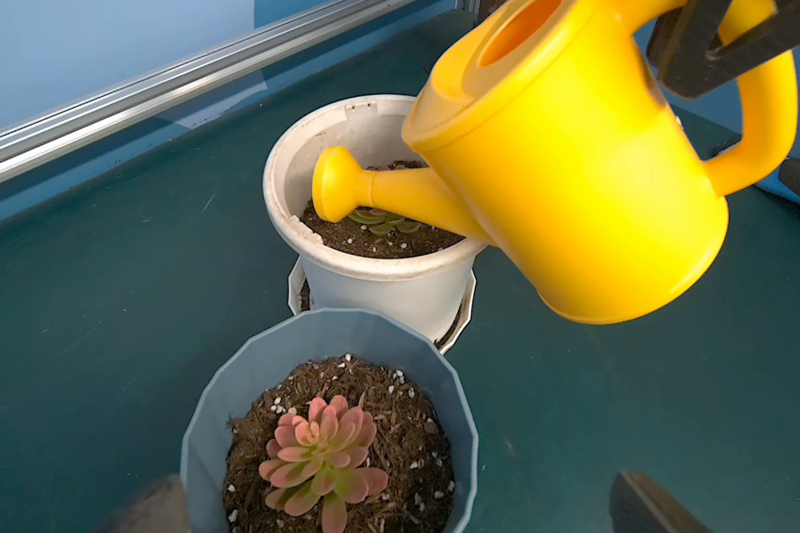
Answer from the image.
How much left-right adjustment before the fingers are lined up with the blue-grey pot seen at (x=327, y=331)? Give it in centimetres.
left: 4.3
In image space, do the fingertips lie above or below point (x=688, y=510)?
above
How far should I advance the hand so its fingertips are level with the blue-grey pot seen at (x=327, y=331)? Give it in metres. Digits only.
0.141
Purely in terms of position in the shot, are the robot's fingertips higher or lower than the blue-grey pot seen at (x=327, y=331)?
lower
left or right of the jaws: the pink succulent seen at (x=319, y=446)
left
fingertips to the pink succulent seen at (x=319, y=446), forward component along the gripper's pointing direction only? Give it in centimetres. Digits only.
9.0
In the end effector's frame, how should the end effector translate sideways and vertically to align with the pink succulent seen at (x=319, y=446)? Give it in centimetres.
left: 4.1, down: 10.4
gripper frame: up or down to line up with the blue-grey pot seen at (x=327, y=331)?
down
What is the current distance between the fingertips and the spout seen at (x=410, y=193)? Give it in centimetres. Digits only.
15.3
